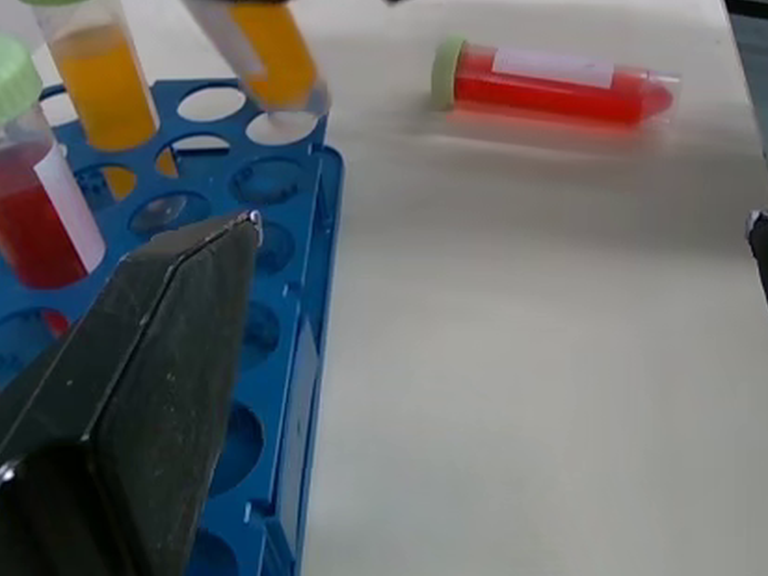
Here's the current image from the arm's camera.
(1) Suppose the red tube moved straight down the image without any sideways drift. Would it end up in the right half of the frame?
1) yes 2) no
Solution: 1) yes
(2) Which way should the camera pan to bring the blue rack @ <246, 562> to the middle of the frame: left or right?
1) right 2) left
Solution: 2) left
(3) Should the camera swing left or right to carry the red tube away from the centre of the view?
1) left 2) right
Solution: 1) left
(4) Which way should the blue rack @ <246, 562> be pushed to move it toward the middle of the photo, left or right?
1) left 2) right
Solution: 2) right
